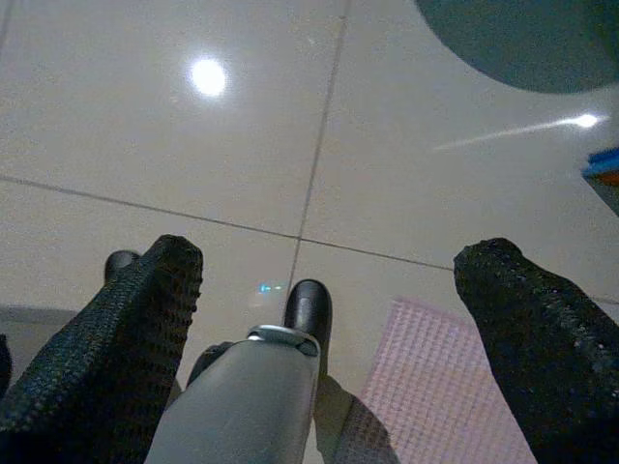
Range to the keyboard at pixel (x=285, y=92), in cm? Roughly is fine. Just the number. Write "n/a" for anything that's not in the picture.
n/a
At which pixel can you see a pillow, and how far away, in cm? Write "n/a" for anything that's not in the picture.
n/a
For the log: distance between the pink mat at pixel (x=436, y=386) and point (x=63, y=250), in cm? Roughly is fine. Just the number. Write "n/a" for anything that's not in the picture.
64
